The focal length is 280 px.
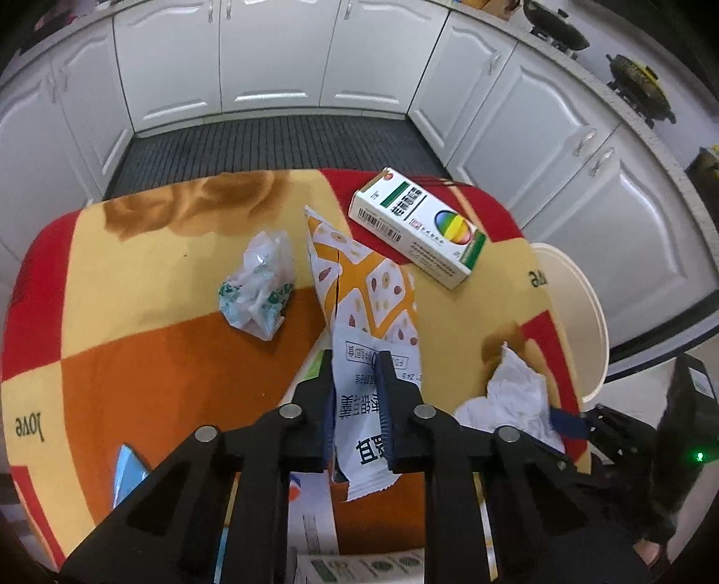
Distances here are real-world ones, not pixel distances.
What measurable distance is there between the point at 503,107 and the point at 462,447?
100.4 cm

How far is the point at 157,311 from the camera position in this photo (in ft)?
0.502

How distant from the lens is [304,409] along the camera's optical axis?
3.11 inches

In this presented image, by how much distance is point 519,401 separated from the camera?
16.6cm

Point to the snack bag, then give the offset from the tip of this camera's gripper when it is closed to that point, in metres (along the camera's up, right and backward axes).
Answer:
(366, 360), offset (0.007, 0.005, 0.017)

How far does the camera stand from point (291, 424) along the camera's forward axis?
2.84 inches

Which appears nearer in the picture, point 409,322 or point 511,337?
point 409,322

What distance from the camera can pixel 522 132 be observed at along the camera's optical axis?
63.3 centimetres

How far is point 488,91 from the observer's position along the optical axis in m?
0.696

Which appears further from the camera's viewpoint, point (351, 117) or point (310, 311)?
point (351, 117)

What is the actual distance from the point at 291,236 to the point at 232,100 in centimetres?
119.2

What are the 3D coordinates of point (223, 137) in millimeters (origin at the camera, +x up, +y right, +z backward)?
(673, -569, -952)

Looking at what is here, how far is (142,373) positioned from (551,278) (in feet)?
1.922

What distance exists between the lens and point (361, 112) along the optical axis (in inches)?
46.18

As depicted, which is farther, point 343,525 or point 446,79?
point 446,79

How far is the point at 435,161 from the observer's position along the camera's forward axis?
1.127 metres

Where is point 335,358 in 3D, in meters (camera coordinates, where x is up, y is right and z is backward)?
(-0.024, -0.008, -0.102)

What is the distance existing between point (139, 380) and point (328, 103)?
1.347 metres
